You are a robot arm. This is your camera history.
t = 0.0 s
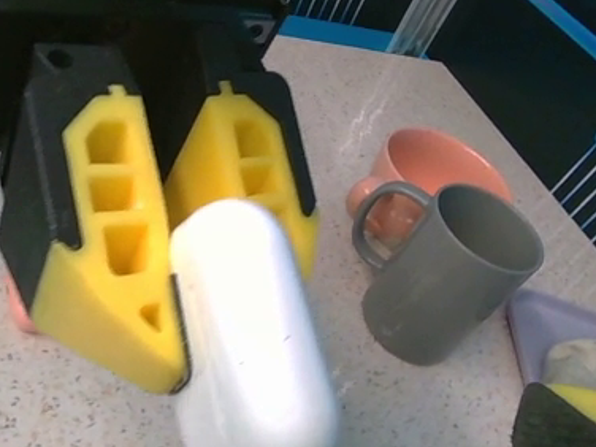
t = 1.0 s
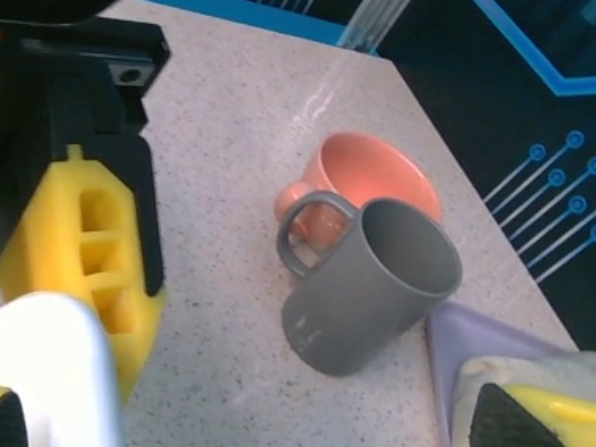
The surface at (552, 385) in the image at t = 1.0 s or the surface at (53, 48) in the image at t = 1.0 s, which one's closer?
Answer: Comparing the surface at (53, 48) in the image at t = 1.0 s with the surface at (552, 385) in the image at t = 1.0 s, the nearer to the camera is the surface at (53, 48) in the image at t = 1.0 s.
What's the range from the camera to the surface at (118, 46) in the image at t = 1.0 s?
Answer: The surface at (118, 46) in the image at t = 1.0 s sits 0.160 m from the camera.
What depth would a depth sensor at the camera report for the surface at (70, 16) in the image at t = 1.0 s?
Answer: From the lens, the surface at (70, 16) in the image at t = 1.0 s is about 0.121 m away.
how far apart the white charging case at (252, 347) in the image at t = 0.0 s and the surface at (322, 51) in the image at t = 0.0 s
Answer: The direct distance between the white charging case at (252, 347) in the image at t = 0.0 s and the surface at (322, 51) in the image at t = 0.0 s works out to 0.698 m.
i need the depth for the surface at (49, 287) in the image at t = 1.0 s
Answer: The surface at (49, 287) in the image at t = 1.0 s is at a depth of 0.138 m.
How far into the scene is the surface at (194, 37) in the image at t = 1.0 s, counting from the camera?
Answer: The surface at (194, 37) in the image at t = 1.0 s appears at a camera distance of 0.670 m.
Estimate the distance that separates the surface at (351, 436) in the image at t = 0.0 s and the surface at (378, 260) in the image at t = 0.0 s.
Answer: Between the surface at (351, 436) in the image at t = 0.0 s and the surface at (378, 260) in the image at t = 0.0 s, the distance is 0.133 m.
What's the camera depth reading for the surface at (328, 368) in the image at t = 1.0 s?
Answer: The distance from the camera to the surface at (328, 368) in the image at t = 1.0 s is 0.455 m.
